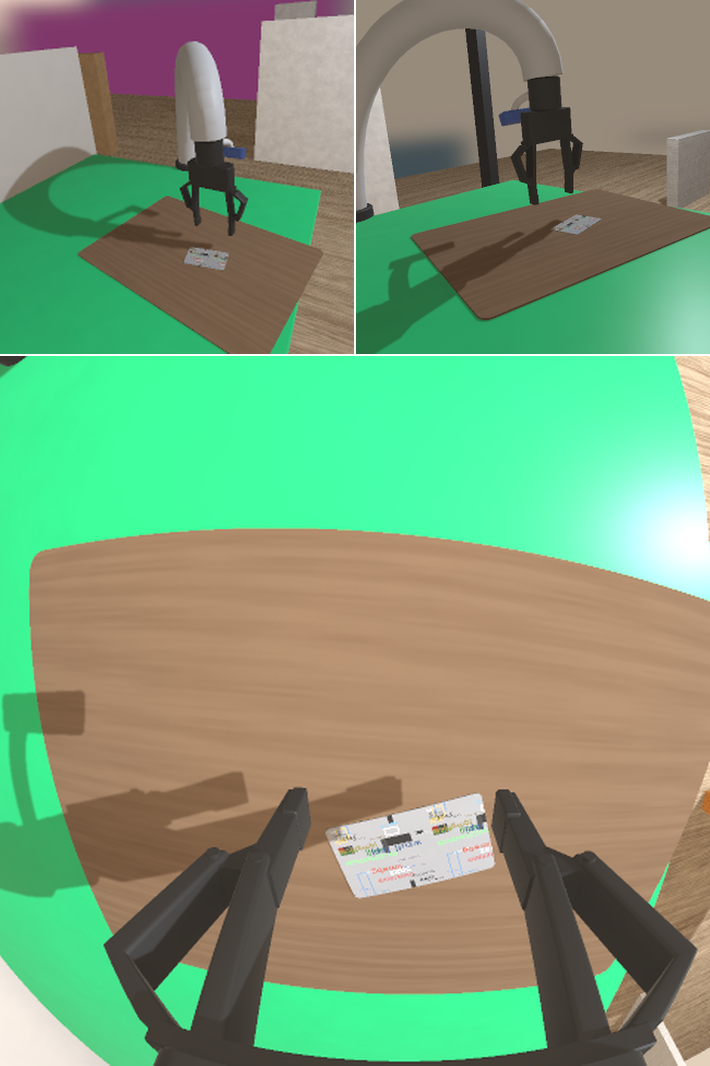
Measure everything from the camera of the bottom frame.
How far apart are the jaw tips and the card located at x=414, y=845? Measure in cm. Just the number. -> 6.4
